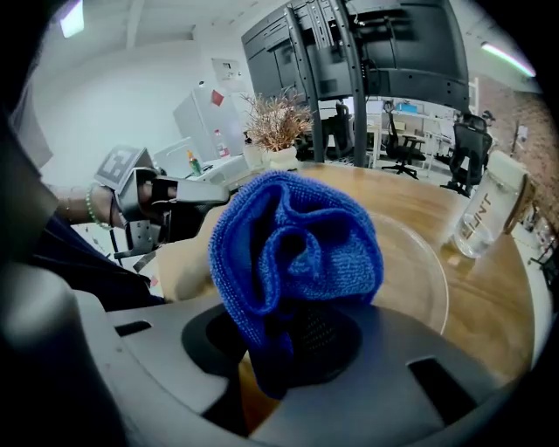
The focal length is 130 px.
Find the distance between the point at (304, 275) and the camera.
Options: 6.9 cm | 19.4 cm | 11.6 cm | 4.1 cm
6.9 cm

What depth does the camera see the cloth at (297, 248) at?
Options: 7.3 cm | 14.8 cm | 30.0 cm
7.3 cm

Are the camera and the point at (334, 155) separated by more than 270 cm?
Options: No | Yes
No

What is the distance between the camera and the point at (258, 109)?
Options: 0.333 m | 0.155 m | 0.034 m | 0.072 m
0.333 m

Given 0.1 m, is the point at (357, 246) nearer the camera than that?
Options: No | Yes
Yes

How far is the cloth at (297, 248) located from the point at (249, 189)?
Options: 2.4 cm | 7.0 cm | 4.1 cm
4.1 cm

